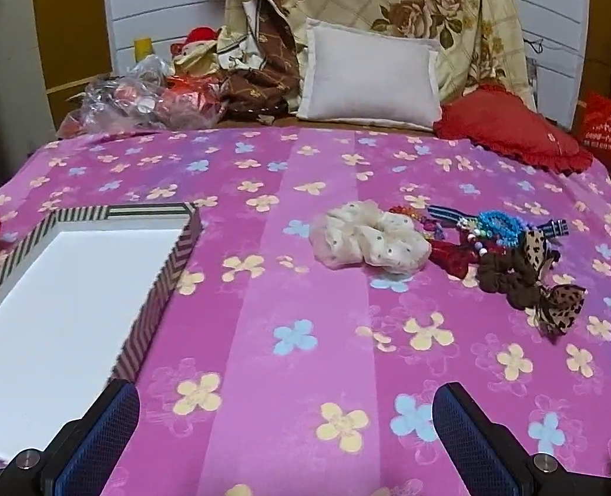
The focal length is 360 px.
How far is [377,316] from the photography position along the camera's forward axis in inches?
12.41

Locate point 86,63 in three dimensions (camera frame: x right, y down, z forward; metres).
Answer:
(-0.806, -0.730, 1.056)

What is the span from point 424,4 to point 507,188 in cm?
74.1

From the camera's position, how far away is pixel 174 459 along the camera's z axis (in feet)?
0.651

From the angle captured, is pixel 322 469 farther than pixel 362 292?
No

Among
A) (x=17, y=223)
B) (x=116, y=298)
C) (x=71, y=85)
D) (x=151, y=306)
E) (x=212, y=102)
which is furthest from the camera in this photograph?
(x=71, y=85)

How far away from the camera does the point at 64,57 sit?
40.48 inches

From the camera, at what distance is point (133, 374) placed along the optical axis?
0.795ft

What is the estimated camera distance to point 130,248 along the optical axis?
0.390 metres

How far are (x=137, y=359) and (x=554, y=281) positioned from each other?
1.481 feet

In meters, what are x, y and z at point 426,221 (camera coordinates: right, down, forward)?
(0.155, -0.036, 0.447)

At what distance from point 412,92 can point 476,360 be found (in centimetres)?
87.0

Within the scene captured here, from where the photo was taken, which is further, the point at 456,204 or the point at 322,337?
the point at 456,204

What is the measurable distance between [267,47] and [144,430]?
1.007 metres

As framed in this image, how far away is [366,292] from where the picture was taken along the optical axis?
0.341 metres

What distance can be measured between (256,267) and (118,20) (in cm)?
124.0

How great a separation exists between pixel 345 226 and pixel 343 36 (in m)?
0.892

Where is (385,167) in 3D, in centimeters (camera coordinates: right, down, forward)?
(13.6, -13.9, 59.9)

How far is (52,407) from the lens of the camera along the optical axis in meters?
0.216

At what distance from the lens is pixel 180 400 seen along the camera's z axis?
0.781 feet

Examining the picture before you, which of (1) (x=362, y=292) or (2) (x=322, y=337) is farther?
(1) (x=362, y=292)

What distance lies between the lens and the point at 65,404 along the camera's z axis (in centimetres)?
22.0

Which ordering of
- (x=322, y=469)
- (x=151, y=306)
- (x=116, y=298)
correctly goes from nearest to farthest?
1. (x=322, y=469)
2. (x=151, y=306)
3. (x=116, y=298)
